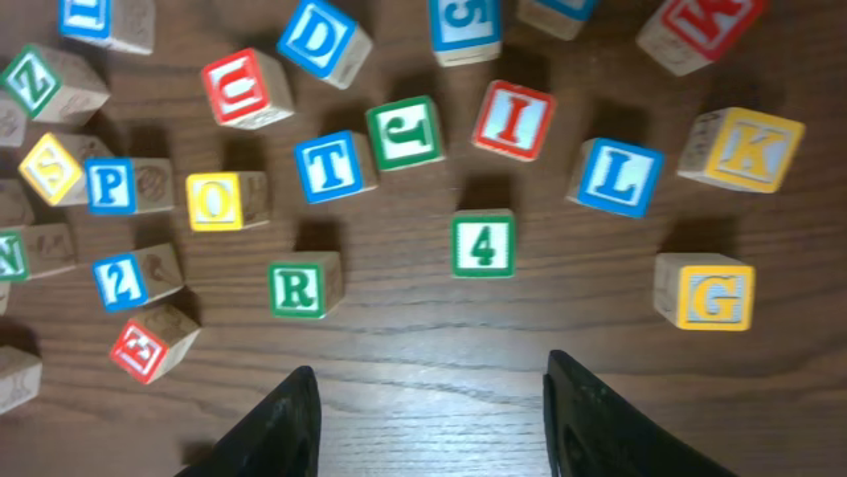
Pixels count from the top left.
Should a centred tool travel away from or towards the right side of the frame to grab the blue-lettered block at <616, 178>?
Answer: towards
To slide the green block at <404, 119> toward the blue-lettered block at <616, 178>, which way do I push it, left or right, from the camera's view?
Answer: right
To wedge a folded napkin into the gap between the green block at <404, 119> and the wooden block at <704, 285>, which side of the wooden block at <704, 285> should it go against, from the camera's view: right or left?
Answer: left
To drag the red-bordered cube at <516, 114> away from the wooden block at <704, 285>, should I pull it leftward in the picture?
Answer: yes
